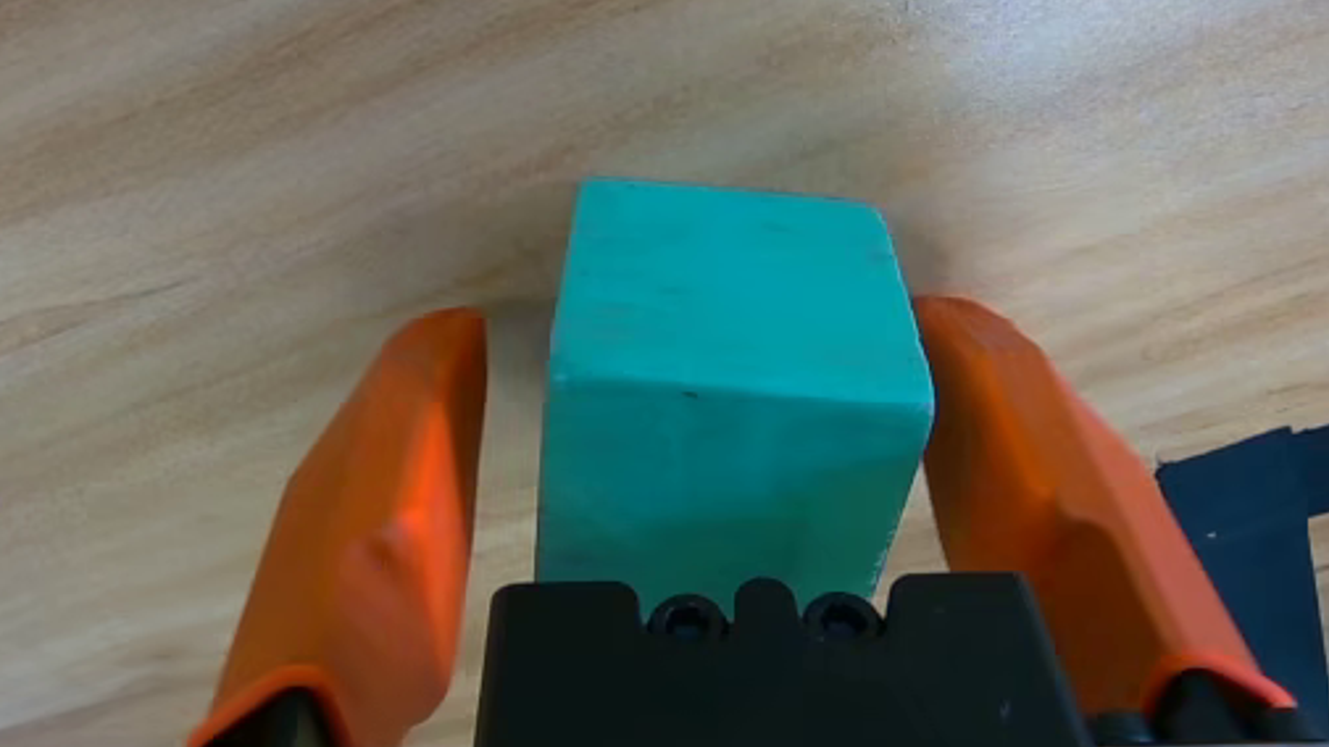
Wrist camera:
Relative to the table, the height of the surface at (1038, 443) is 43 mm.
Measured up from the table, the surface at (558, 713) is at 80 mm.
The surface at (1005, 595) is 68 mm above the table.
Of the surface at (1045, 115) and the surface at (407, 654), the surface at (1045, 115) is lower.
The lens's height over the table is 122 mm.
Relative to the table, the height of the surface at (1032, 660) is 75 mm.
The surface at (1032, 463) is 45 mm above the table.
